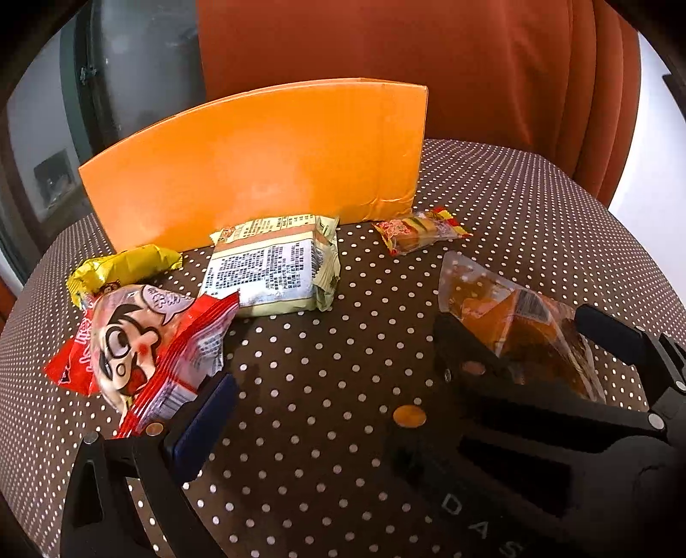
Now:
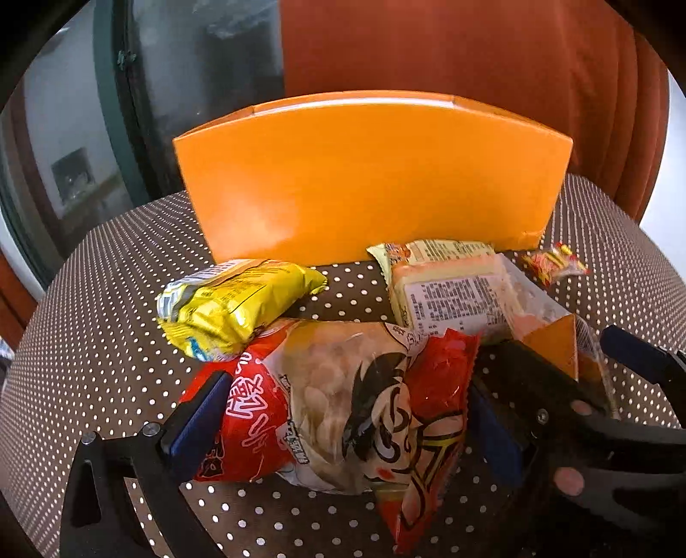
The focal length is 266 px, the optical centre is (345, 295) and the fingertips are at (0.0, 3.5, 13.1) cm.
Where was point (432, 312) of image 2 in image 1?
[218, 281]
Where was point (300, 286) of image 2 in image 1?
[155, 259]
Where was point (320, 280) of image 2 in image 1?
[174, 257]
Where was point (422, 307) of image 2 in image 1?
[212, 278]
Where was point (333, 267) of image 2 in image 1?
[194, 251]
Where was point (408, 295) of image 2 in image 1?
[209, 268]
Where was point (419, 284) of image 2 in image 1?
[221, 258]
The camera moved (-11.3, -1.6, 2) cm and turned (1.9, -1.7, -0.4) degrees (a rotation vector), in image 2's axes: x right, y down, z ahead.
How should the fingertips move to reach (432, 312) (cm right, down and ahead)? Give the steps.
Same point in image 1: (218, 281)
Lens distortion: too large to triangulate
Depth: about 12.3 cm
Right of the camera: about 4.2 cm
Down from the camera: about 0.8 cm
Offset = (right, down, depth) - fingertips = (4.2, 0.8, 12.3) - (0.0, 3.5, 13.1) = (4.2, -2.7, -0.8) cm
Would closing now pinch that exact spot? no
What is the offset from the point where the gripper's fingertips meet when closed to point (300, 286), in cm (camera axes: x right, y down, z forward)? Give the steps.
Same point in image 1: (155, 259)
Lens distortion: too large to triangulate
Depth: about 13.9 cm
Right of the camera = (x - centre x) * depth / focal length = (300 - 345) * 13.9 / 266 = -2.4 cm
Down from the camera = (y - centre y) * depth / focal length = (286 - 295) * 13.9 / 266 = -0.5 cm
Offset = (right, down, depth) - fingertips = (-2.4, -0.5, 13.9) - (0.0, 3.5, 13.1) = (-2.4, -4.0, 0.8) cm
Would closing now pinch that exact spot? no
